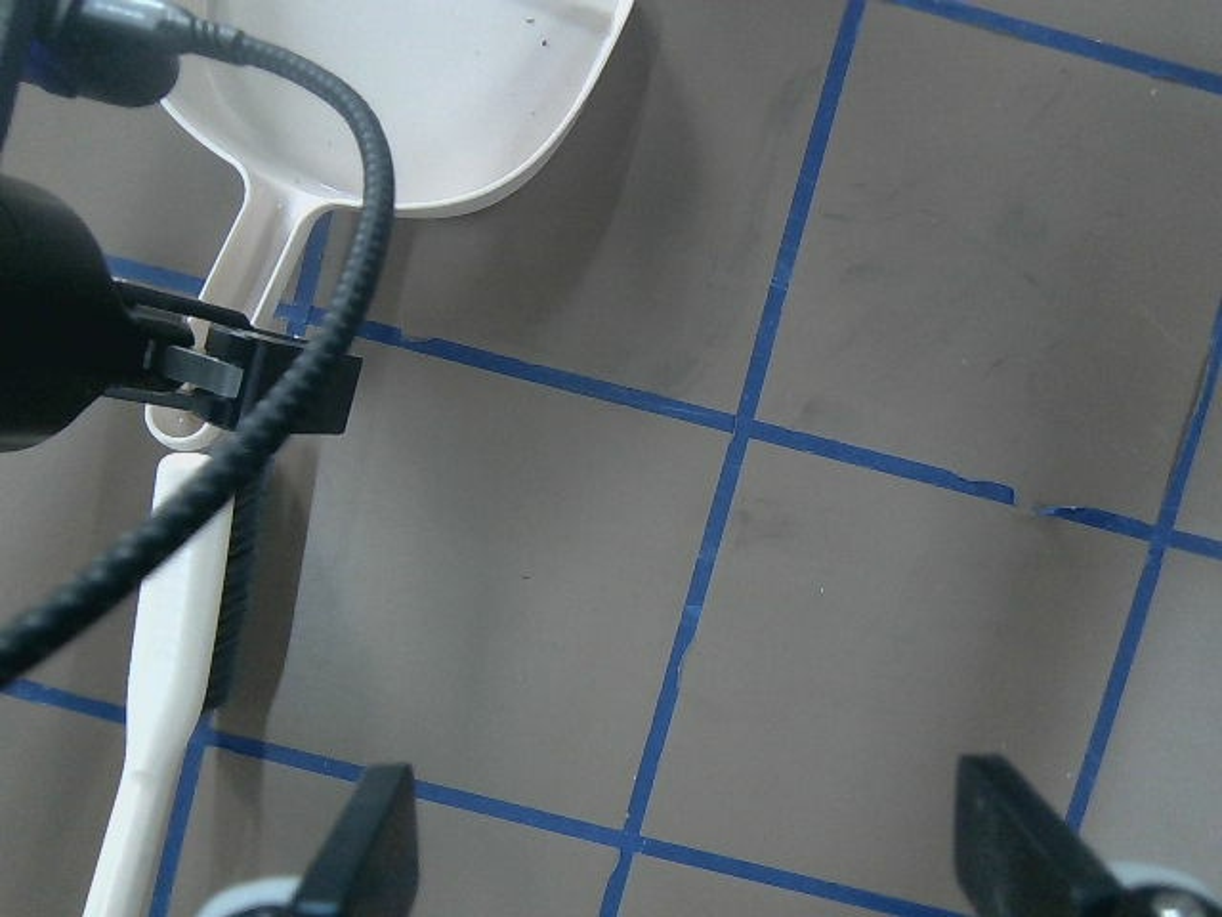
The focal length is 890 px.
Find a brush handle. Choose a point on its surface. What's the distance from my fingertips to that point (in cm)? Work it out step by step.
Where the fingertips would meet: pixel (681, 780), depth ≈ 16.0 cm
Brush handle: pixel (180, 597), depth ≈ 42.6 cm
Forward = object depth − fingertip depth = 42.6 − 16.0 = 26.6 cm
Right of the fingertips ≈ -22.0 cm
Down from the fingertips ≈ 0.7 cm
Straight-line distance = √(forward² + right² + down²) = √(26.6² + (-22.0)² + 0.7²) = 34.5 cm
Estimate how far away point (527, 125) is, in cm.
47.0
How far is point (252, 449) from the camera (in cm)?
22.2
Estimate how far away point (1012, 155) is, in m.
0.475
